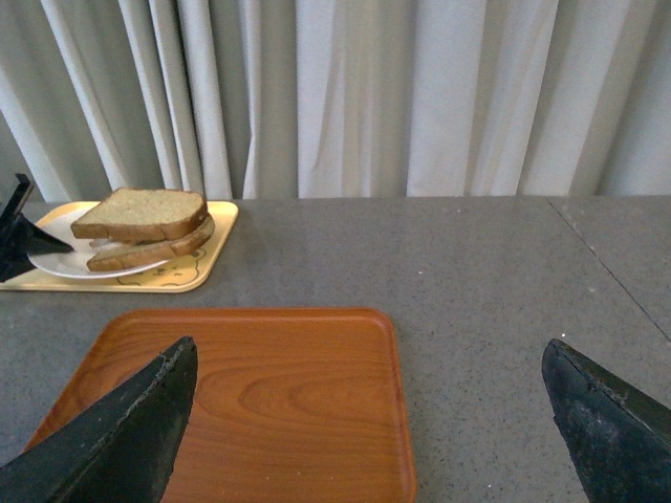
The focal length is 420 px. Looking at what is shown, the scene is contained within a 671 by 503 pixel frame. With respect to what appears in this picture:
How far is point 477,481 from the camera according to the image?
0.314m

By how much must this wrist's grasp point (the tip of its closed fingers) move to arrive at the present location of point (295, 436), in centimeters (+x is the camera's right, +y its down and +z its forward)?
(-4.2, 12.6, 24.3)

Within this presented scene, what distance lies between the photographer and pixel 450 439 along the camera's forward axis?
342mm

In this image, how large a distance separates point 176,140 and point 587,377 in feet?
2.220

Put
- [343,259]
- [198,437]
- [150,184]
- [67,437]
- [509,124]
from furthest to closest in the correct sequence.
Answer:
[150,184]
[509,124]
[343,259]
[198,437]
[67,437]

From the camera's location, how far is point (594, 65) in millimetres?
573

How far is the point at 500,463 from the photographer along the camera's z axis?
0.325 m

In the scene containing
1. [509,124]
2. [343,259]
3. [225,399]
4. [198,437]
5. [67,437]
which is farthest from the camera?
[509,124]

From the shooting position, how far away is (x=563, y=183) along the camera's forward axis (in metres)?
0.674

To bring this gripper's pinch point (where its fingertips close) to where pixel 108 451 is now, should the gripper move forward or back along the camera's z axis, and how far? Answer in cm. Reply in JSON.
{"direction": "back", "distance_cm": 3.4}

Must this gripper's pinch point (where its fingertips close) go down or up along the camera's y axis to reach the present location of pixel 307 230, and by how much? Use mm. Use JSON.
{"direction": "up", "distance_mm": 62}

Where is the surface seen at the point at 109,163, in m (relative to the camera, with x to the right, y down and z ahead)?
(-0.369, -0.151, 0.676)

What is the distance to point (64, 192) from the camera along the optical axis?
2.345 ft

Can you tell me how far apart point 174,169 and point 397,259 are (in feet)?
1.302

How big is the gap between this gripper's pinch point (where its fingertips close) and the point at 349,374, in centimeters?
31.0

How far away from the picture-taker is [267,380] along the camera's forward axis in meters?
0.391

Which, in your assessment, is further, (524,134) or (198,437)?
(524,134)

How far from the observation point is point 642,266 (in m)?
0.539

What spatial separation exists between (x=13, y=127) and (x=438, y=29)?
661 millimetres

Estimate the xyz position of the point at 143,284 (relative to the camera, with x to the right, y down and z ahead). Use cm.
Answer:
(-24.1, 3.5, 52.0)

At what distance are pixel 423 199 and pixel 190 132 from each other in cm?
39.2

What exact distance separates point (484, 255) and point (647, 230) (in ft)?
0.893

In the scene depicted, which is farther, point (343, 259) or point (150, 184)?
point (150, 184)

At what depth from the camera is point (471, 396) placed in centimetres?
37.7

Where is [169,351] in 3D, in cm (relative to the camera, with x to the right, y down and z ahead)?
(-3.6, 2.1, 9.0)

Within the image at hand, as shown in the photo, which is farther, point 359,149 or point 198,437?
point 359,149

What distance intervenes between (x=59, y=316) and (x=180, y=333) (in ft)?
0.516
